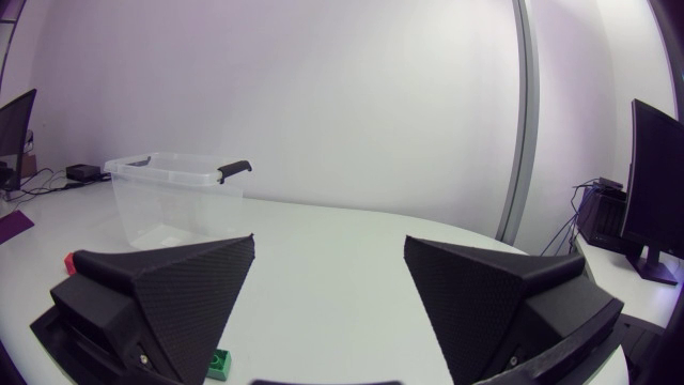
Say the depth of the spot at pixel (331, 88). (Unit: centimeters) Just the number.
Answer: 73.7
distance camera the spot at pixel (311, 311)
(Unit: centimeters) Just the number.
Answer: 31.5
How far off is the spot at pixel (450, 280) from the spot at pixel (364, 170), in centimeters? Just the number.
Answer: 73.6
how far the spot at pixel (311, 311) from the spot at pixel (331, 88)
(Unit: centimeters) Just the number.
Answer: 64.2
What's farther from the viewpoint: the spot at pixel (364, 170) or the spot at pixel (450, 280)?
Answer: spot at pixel (364, 170)
